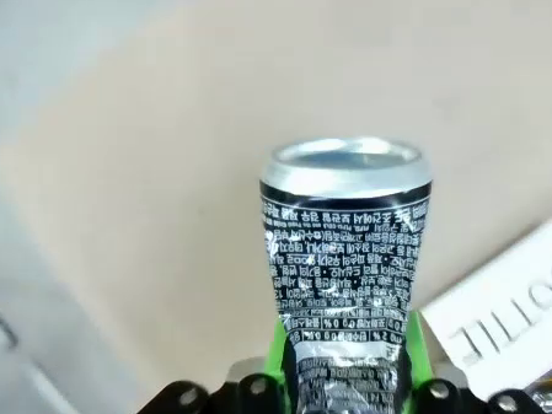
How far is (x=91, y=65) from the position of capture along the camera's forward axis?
31.2 cm

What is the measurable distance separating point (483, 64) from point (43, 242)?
1.231 feet

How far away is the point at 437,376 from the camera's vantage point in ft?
0.360

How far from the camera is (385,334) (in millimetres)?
119

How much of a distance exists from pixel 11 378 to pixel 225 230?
0.892 ft

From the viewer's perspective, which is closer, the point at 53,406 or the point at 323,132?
the point at 323,132

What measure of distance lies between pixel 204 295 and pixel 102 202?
107mm

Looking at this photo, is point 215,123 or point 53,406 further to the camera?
point 53,406

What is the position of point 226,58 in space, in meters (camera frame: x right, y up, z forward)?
(-0.036, 0.107, 0.308)

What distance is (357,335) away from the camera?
0.120 meters

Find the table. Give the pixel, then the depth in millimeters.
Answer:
(290, 90), 309 millimeters

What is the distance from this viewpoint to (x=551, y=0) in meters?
0.288

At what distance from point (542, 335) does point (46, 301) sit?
39.2 cm

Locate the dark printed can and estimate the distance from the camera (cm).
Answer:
(344, 251), 11.1 cm

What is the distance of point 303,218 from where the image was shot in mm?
111

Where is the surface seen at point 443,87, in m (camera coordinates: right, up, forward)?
(0.121, 0.089, 0.304)

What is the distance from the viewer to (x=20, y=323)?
13.94 inches

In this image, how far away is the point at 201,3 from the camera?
30.2 cm
